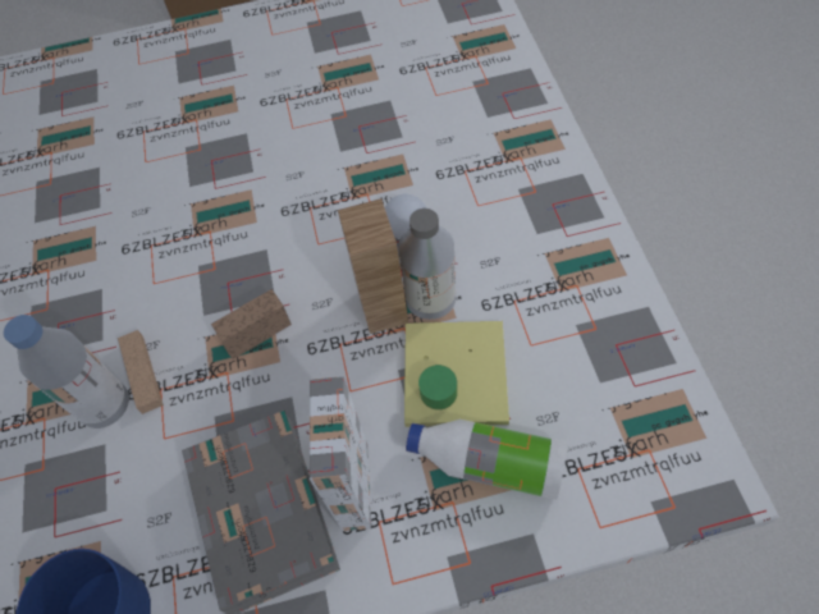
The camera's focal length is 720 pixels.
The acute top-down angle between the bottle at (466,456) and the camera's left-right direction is 15°.
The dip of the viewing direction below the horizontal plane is 59°.
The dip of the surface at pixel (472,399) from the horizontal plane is 0°.
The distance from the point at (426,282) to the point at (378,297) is 5.5 centimetres.
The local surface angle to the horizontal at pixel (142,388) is 0°.
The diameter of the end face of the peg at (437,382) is 4.1 centimetres.
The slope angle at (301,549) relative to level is 0°.
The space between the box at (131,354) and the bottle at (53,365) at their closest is 0.8 centimetres.
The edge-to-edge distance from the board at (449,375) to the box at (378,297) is 0.5 centimetres.
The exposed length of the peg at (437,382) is 2.7 centimetres.
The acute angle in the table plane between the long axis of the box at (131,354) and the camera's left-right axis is 65°.
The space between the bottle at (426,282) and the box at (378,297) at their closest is 0.5 centimetres.
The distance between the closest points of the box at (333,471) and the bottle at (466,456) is 4.2 centimetres.
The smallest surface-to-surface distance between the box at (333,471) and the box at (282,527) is 1.4 centimetres.
